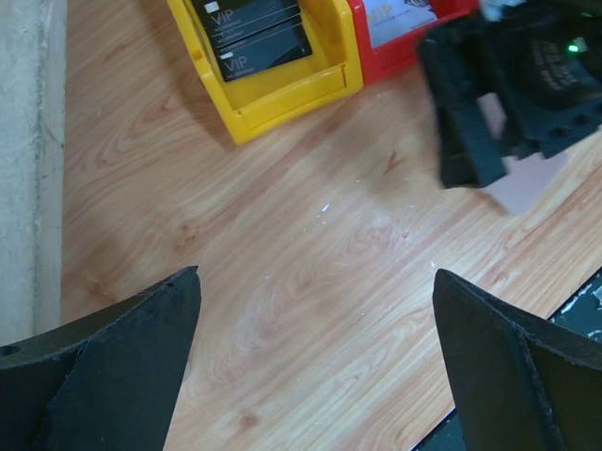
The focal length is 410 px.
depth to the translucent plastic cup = not in view
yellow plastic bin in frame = yes
